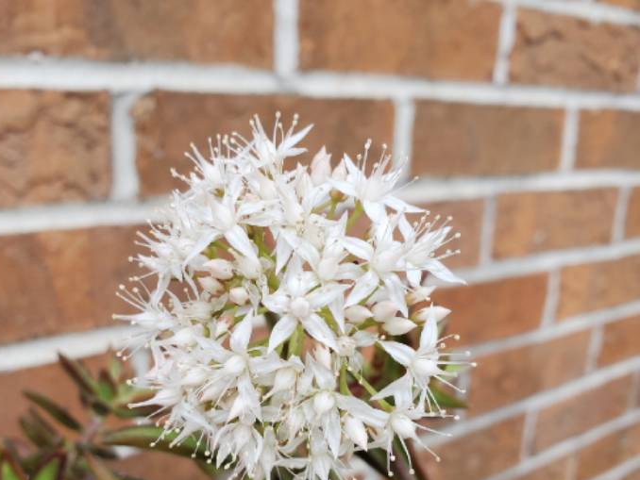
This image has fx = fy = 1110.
The red brick located at <234, 114> — depth (millimetres)?
786 millimeters

In terms of distance from the camera, by what margin does the spot at <105, 37> exceed the spot at <305, 206> (millimetres)?
174 millimeters

Checking: how far is the spot at <41, 223> from my camera right now (millimetres)?
724 millimeters

At what distance from the camera does the spot at <18, 359> appear (millimetres)?
742 millimeters

